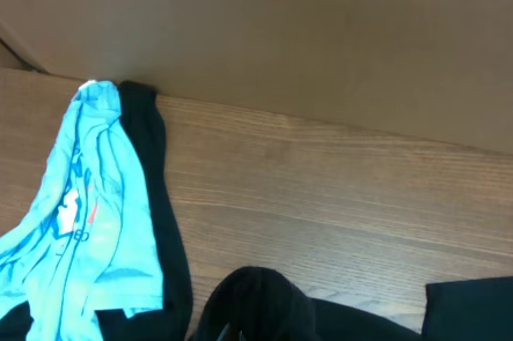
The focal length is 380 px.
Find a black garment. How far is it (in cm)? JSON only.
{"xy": [143, 339], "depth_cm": 45.4}
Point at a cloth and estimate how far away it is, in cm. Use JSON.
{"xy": [71, 264], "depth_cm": 46.1}
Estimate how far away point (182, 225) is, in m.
0.527
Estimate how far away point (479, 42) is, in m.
0.371
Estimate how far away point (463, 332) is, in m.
0.473
